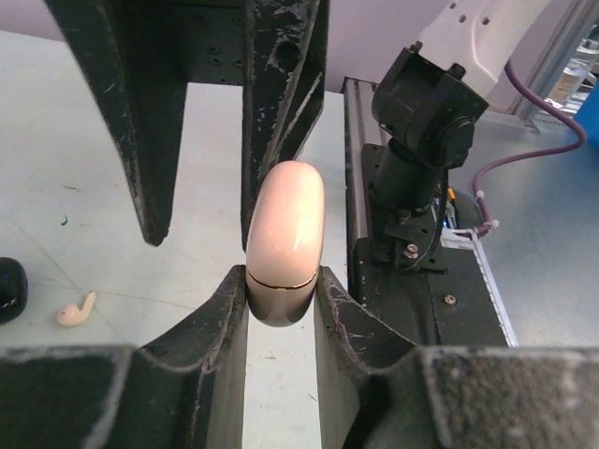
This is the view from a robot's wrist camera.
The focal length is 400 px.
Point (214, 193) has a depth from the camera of 16.0 inches.
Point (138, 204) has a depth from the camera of 5.9 inches.
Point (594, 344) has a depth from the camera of 13.5 inches.
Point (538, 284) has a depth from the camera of 15.2 inches.
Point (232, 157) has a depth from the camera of 18.0 inches.
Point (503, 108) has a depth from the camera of 26.7 inches.
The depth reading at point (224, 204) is 15.6 inches.
